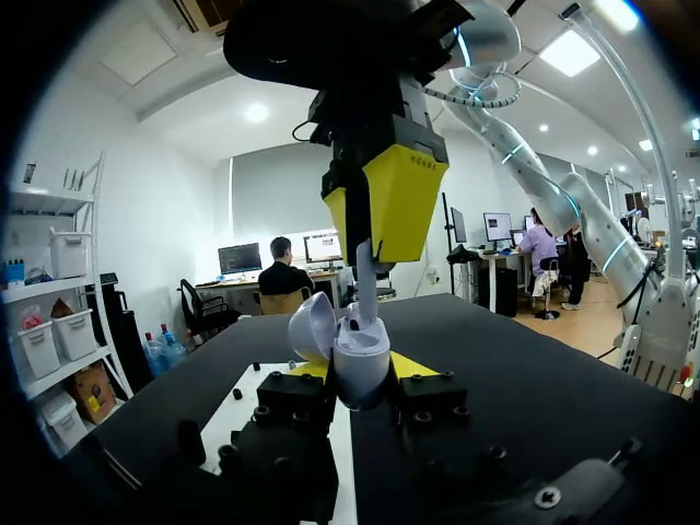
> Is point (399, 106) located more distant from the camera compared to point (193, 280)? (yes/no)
No.
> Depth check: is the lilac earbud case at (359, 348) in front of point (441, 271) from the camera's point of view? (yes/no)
Yes.
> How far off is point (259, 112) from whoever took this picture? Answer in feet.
6.2
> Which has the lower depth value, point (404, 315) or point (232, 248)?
point (404, 315)
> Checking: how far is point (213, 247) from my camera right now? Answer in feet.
8.9
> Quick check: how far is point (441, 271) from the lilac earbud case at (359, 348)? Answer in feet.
10.1
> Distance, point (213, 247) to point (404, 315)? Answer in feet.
10.0
